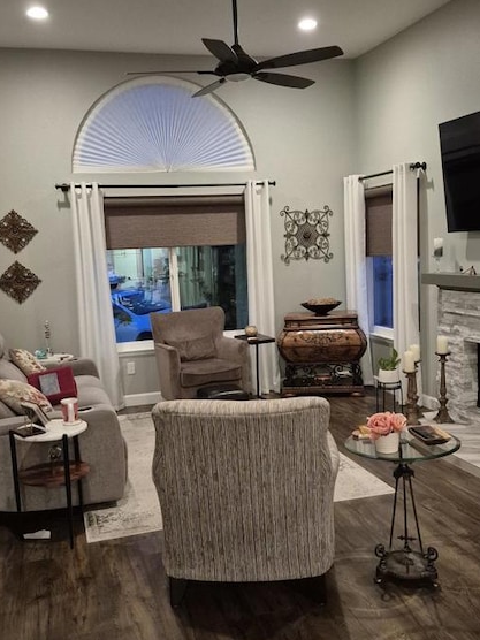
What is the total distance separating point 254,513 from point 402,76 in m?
4.80

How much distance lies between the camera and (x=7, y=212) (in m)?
6.27

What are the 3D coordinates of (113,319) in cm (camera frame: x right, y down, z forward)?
(-123, 0, 655)

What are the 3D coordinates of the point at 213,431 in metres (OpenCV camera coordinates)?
(-0.10, 0.43, 2.57)

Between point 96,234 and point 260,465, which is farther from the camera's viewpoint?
point 96,234

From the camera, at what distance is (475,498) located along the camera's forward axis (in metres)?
3.94

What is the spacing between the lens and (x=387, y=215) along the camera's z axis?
6.51 m

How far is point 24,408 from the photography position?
388 centimetres

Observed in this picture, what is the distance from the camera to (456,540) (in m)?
3.40

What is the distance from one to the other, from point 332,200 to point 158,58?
2253 millimetres

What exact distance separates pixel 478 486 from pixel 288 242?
3631 millimetres

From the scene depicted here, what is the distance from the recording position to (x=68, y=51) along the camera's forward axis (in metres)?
6.31

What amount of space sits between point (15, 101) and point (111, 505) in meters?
3.98

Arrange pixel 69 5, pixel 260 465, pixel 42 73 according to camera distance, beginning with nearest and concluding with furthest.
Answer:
pixel 260 465, pixel 69 5, pixel 42 73

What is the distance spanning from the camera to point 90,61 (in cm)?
638

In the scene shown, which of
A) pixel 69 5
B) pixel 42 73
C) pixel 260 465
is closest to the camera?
pixel 260 465

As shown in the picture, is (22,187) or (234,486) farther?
(22,187)

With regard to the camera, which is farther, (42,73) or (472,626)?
(42,73)

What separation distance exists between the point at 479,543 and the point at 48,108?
5230 mm

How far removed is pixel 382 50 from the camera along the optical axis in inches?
255

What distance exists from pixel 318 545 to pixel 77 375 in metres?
3.52

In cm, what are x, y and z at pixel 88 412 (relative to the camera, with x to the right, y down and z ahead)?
(-89, 55, 394)

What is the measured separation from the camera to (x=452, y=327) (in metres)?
5.50
